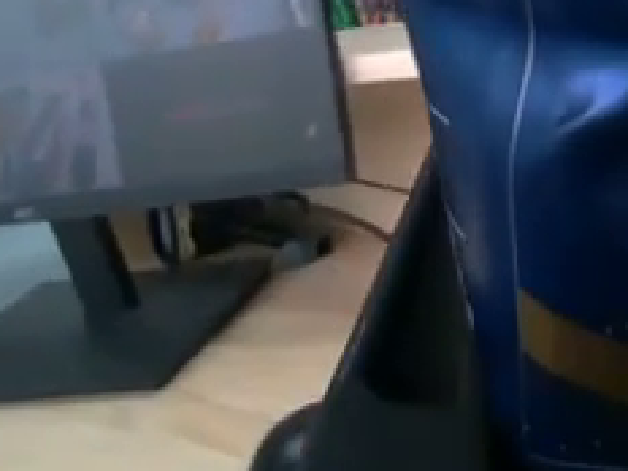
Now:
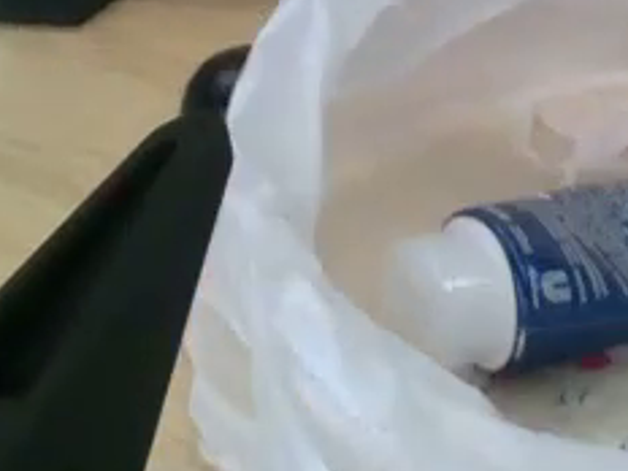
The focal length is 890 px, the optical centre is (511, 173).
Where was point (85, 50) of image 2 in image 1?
[164, 417]
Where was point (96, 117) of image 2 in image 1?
out of view
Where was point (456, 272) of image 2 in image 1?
out of view
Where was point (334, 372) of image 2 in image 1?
out of view
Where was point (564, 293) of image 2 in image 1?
out of view
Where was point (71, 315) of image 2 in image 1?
on the gripper
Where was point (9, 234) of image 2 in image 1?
out of view
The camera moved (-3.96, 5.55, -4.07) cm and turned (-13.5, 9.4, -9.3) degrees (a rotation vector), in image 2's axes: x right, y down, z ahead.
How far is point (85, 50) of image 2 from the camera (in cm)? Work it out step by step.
Same point in image 1: (164, 417)
Lens distortion: small
Without the rotation = (164, 417) rotated by (13.5, -9.4, 9.3) degrees = (-24, 139)
Shift in x = -24 − 85 = -109 px
Pixels from centre = -24 − 511 = -535 px
Depth = (focal length × move right − pixels from centre × move ahead) ÷ shift = (890 × (-3.96) − (-535) × (-4.07)) ÷ (-109) = (-3524.4 − 2177.45) ÷ (-109) = -5701.85 ÷ (-109) = 52.3 cm
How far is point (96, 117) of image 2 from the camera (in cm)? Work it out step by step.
Same point in image 1: out of view, so can't triangulate
Estimated depth ≈ 46.1 cm
